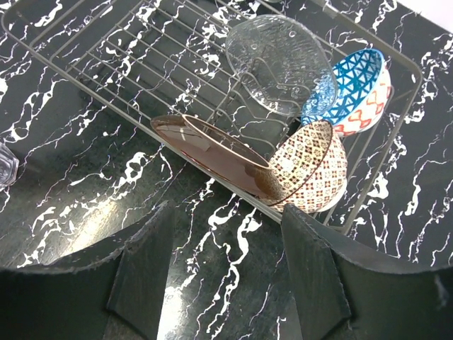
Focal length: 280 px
**Along the approach direction, how far must the gripper still advance to reach the rack near (148, 58)? Round it.**
32 centimetres

**Along the approach direction, how far must the gripper still advance to reach the blue patterned bowl near (357, 72)? Round it.**
24 centimetres

**Give the lateral move that would center the gripper on the blue patterned bowl near (357, 72). Round it.**
Right: 17 centimetres

**In this wrist-cam shot, is the rack near (148, 58) right of the fingers?**
No

